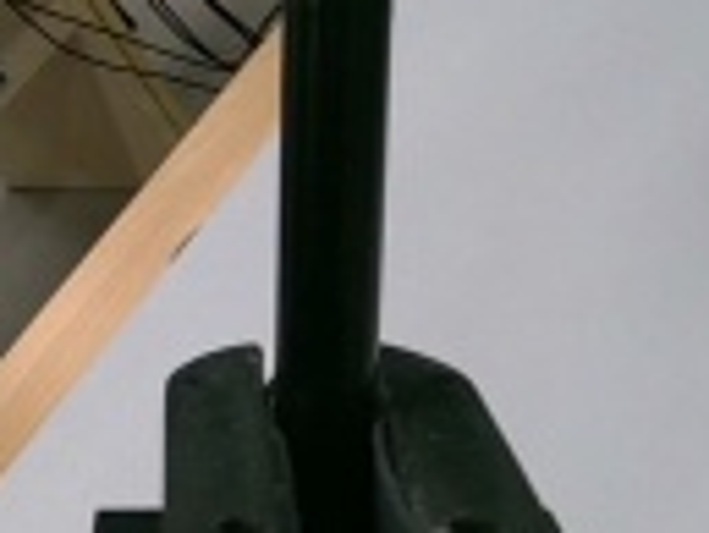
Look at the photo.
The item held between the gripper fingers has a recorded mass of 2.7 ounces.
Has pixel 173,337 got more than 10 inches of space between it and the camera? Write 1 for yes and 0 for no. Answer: 1
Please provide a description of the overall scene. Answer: Two dark gripper fingers at the bottom of the view hold a long black object that extends to the top of the image. Behind them is a plain, pale surface bordered by a light wooden edge. Beyond that edge, in the upper left, dark cables and a tan object are visible in the background.
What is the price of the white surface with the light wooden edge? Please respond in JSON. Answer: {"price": null, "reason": "The price cannot be determined from the photo."}
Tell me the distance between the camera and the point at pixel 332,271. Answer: 3.8 inches
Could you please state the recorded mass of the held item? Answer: 2.7 ounces.
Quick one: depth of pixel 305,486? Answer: 3.8 inches
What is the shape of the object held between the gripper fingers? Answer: It is long, straight and narrow, resembling a rod.
